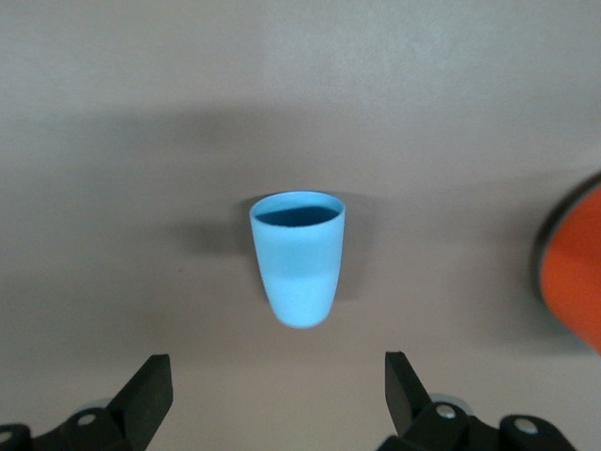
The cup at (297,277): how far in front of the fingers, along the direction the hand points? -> 12.4 centimeters
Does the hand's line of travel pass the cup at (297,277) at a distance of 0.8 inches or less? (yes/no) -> yes
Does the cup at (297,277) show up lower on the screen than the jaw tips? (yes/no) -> no
